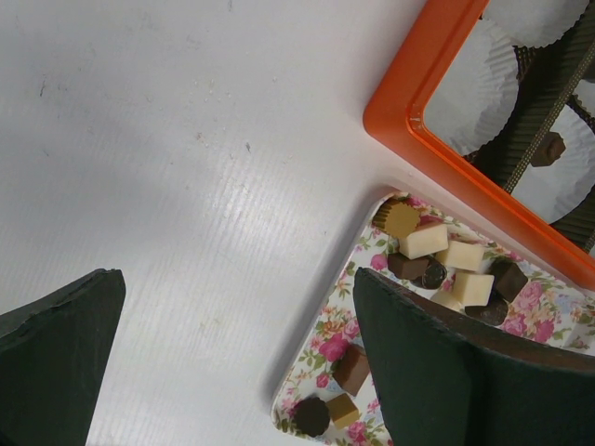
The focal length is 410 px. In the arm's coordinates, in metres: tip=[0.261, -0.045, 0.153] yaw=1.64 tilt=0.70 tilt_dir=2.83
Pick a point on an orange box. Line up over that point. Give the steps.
Orange box: pixel (446, 20)
Going straight down, the gripper lands at: (180, 208)
Offset right in the image ≈ 0.168 m
Offset up in the image ≈ 0.121 m
Image right, in the arm's axes = (cos(yaw), sin(yaw)) = (cos(1.64), sin(1.64)) = (-0.069, 0.998)
Image up, in the arm's axes = (-sin(yaw), cos(yaw)) = (-0.998, -0.069)
Move = offset right × image right + offset up × image up = 0.168 × (-0.069, 0.998) + 0.121 × (-0.998, -0.069) = (-0.132, 0.159) m
Target = tip + move = (0.261, -0.045) + (-0.132, 0.159) = (0.129, 0.114) m
Distance to move = √((-0.132)² + 0.159²) = 0.207 m
Lined up already (within 0.02 m)? 0.207 ≥ 0.02, so no
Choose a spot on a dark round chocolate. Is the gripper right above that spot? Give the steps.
Dark round chocolate: pixel (311, 413)
Going straight down, the gripper lands at: (180, 208)
Offset right in the image ≈ 0.097 m
Offset up in the image ≈ -0.172 m
Image right, in the arm's axes = (cos(yaw), sin(yaw)) = (cos(1.64), sin(1.64)) = (-0.069, 0.998)
Image up, in the arm's axes = (-sin(yaw), cos(yaw)) = (-0.998, -0.069)
Move = offset right × image right + offset up × image up = 0.097 × (-0.069, 0.998) + (-0.172) × (-0.998, -0.069) = (0.165, 0.109) m
Target = tip + move = (0.261, -0.045) + (0.165, 0.109) = (0.426, 0.064) m
Distance to move = √(0.165² + 0.109²) = 0.198 m
Lined up (within 0.02 m)? 0.198 ≥ 0.02, so no
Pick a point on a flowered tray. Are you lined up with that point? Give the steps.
Flowered tray: pixel (555, 316)
Going straight down, the gripper lands at: (180, 208)
Offset right in the image ≈ 0.360 m
Offset up in the image ≈ -0.126 m
Image right, in the arm's axes = (cos(yaw), sin(yaw)) = (cos(1.64), sin(1.64)) = (-0.069, 0.998)
Image up, in the arm's axes = (-sin(yaw), cos(yaw)) = (-0.998, -0.069)
Move = offset right × image right + offset up × image up = 0.360 × (-0.069, 0.998) + (-0.126) × (-0.998, -0.069) = (0.101, 0.368) m
Target = tip + move = (0.261, -0.045) + (0.101, 0.368) = (0.362, 0.323) m
Distance to move = √(0.101² + 0.368²) = 0.382 m
Lined up (within 0.02 m)? 0.382 ≥ 0.02, so no
